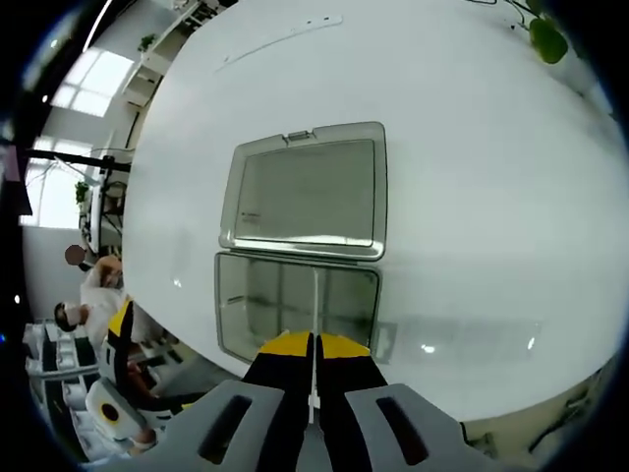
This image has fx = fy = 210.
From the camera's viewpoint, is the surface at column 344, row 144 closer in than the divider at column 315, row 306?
Yes

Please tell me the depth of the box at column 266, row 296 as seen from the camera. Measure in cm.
Around 22.5 centimetres

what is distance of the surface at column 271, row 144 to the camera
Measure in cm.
Around 19.4 centimetres

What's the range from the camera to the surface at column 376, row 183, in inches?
Around 6.0 inches

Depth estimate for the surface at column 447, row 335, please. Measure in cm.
Around 15.0 centimetres

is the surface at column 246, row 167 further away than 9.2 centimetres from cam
Yes

